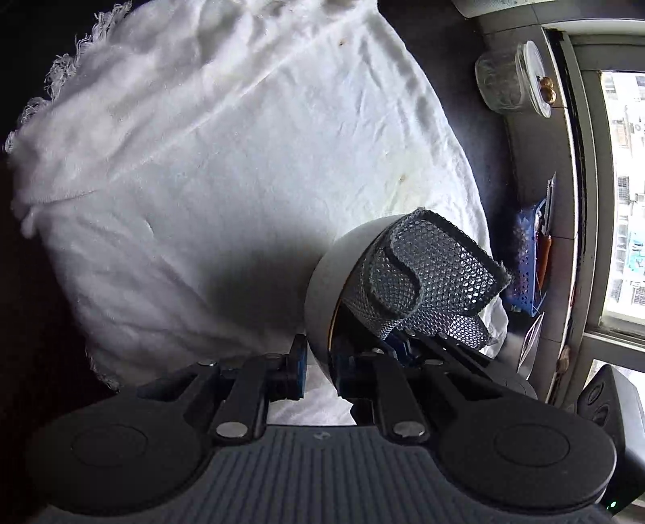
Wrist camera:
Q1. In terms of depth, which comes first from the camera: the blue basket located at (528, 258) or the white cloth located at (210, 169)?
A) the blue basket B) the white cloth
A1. B

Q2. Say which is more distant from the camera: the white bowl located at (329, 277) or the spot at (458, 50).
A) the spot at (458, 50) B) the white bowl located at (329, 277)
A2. A

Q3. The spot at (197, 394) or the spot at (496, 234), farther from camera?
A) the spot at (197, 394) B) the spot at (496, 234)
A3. B

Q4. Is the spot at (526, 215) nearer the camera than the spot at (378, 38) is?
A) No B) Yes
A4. A

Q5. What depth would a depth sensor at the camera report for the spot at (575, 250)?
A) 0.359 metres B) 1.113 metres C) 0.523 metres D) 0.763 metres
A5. A

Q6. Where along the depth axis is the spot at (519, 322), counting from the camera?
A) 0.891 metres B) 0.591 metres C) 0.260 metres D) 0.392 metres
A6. D

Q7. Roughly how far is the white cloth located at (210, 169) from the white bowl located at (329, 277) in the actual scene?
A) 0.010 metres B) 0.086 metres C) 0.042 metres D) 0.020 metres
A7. B

